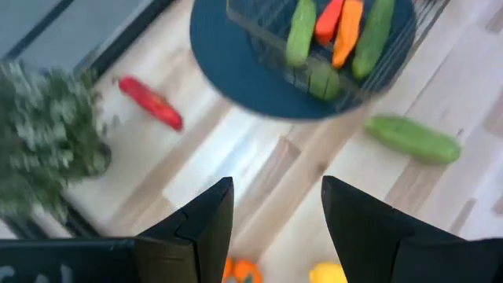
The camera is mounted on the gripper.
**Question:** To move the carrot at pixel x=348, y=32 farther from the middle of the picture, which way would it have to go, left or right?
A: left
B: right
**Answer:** B

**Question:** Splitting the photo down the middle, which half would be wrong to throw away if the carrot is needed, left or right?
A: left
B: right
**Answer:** B

